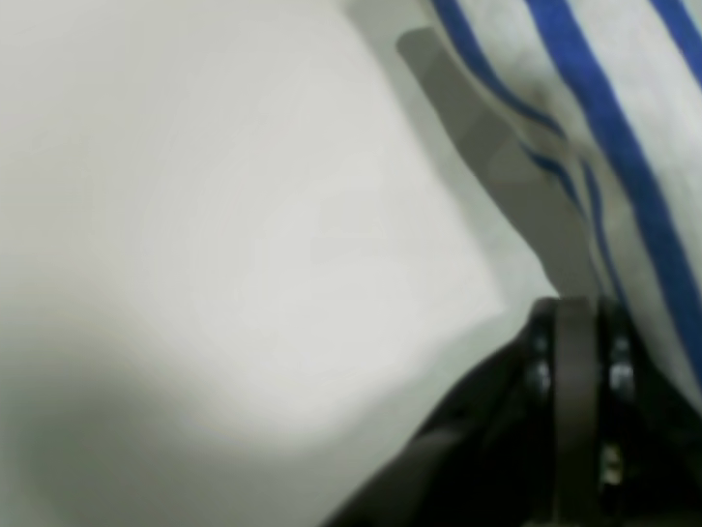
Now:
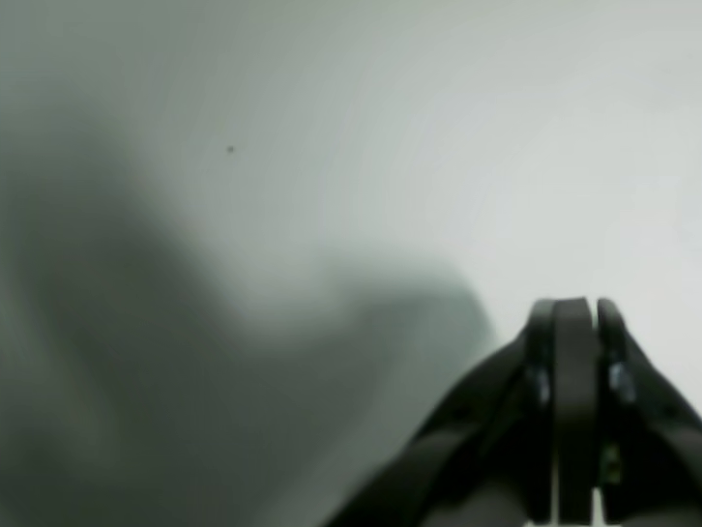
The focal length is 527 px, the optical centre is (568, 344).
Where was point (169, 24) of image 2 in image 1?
out of view
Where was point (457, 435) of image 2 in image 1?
on the gripper
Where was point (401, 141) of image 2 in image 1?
out of view
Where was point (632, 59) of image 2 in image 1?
out of view
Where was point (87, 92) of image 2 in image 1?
out of view
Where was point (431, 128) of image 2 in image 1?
out of view
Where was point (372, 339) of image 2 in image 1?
out of view
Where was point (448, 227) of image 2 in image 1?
out of view
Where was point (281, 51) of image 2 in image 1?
out of view
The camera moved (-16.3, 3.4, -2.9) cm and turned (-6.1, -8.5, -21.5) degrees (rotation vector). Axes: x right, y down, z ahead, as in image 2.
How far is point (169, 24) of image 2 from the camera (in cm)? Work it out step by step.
Same point in image 1: out of view, so can't triangulate
Estimated depth ≈ 17.8 cm
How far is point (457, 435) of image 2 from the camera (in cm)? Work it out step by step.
Same point in image 1: it moves with the camera, so can't triangulate
Estimated depth ≈ 7.7 cm
